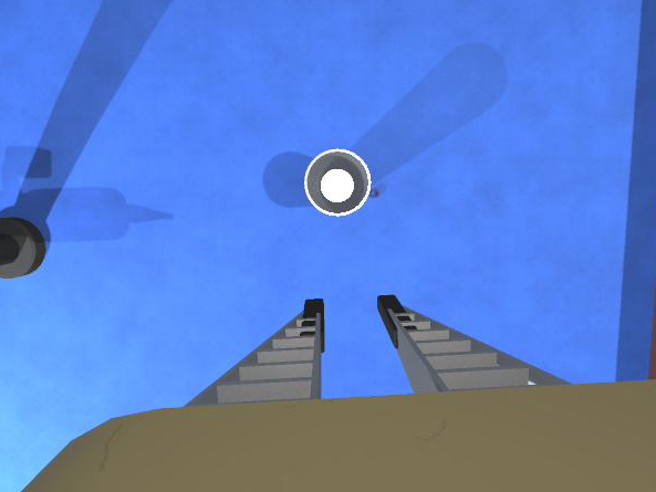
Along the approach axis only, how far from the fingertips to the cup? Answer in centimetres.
35.3cm.

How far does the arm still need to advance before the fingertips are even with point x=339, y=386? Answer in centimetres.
34.7cm.

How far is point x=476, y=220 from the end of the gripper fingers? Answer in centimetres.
40.9cm.

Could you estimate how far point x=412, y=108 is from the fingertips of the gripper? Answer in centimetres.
40.9cm.

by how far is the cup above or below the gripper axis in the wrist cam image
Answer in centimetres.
5.7cm up.

